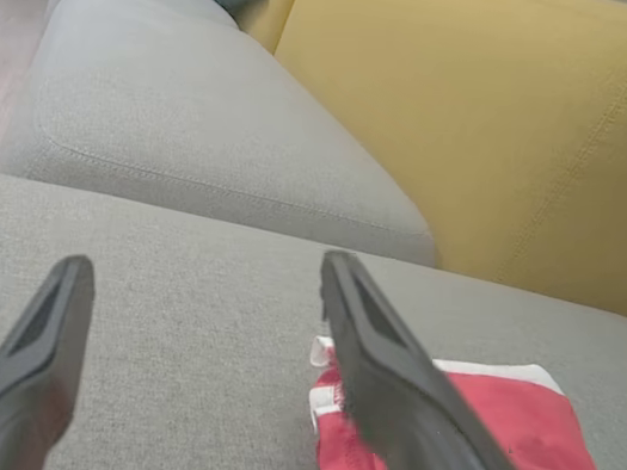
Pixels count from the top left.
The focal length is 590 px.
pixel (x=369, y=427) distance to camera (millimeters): 85
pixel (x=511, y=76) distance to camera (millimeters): 834
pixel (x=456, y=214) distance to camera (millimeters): 858
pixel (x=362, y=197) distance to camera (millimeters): 777
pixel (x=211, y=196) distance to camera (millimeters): 652
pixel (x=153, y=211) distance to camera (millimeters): 474
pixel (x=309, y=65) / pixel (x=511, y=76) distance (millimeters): 687
